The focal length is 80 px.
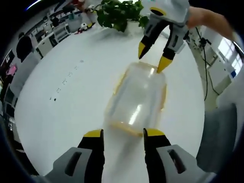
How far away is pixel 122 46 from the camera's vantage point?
0.38 metres

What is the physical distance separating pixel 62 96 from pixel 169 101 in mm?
381

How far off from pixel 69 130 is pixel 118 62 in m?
0.31

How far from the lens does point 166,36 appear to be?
0.48 meters

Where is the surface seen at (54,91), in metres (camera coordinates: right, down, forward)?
(-0.293, -0.004, 0.249)

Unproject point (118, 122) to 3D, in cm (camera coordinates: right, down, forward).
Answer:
(-1.5, 8.2, 20.9)

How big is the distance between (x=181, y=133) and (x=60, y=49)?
0.86 meters

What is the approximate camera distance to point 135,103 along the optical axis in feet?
0.77

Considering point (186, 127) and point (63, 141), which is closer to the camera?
point (63, 141)

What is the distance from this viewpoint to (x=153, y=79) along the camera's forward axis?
27.9 centimetres

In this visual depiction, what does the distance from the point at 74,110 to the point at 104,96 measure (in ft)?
0.36

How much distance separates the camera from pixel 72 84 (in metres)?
0.26

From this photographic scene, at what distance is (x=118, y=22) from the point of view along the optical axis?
35.3cm

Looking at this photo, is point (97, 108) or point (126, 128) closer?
point (126, 128)

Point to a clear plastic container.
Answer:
(137, 99)

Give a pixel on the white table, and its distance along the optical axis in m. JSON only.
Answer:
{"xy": [76, 95], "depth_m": 0.242}

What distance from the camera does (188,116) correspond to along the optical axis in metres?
0.21

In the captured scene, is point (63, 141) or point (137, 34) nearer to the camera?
point (63, 141)

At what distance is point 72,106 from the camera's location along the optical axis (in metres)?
0.22

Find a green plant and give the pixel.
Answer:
(118, 13)
